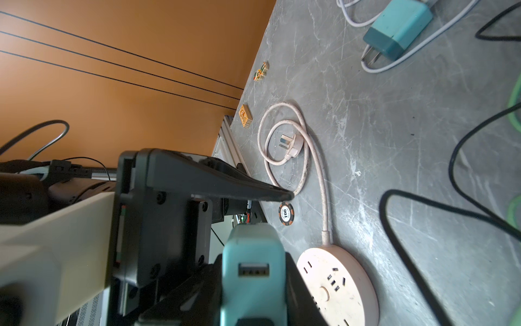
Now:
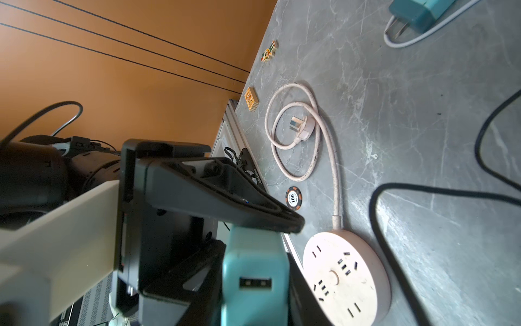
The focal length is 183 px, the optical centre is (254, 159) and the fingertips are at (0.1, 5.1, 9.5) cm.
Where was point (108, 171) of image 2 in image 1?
[96, 190]
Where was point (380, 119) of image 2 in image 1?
[362, 138]
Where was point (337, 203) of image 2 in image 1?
[326, 218]
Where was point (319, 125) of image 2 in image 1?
[307, 143]
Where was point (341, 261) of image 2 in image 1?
[330, 276]
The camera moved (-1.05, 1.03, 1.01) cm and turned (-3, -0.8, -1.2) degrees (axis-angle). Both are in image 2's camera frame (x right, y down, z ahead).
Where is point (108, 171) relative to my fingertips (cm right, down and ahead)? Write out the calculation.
Match in image 1: (96, 190)
Lens distortion: small, but non-square pixels can throw off triangulation
Estimated depth: about 15.1 cm
Right of the camera = (x - centre x) * depth / focal length = (108 - 254) * 15.1 / 183 = -12.0 cm
Down from the camera = (y - centre y) * depth / focal length = (171 - 159) * 15.1 / 183 = 1.0 cm
From the fingertips = (right, down, depth) - fingertips = (-12.0, 1.0, 15.1) - (0.1, 5.1, 9.5) = (-12.1, -4.1, 5.6) cm
Between the fingers? no
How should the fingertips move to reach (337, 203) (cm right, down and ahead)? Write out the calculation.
Match in image 1: (326, 218)
Lens distortion: small, but non-square pixels can throw off triangulation
Estimated depth: about 24.6 cm
Right of the camera: about 11.2 cm
Down from the camera: about 5.5 cm
From the fingertips = (right, down, depth) - fingertips = (11.2, 5.5, 24.6) - (0.1, 5.1, 9.5) = (11.1, 0.4, 15.1) cm
Between the fingers? no
